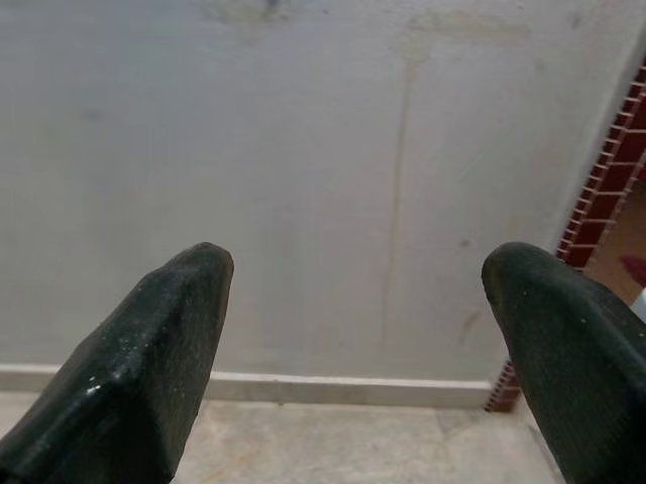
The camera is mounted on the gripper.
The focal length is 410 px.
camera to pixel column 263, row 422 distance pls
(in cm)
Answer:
92.1 cm.
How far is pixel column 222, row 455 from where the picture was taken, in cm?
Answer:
86.5 cm.
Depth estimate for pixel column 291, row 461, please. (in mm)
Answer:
858 mm.
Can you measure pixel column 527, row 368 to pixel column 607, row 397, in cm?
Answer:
2.2 cm.
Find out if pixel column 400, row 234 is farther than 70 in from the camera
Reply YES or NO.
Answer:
NO.
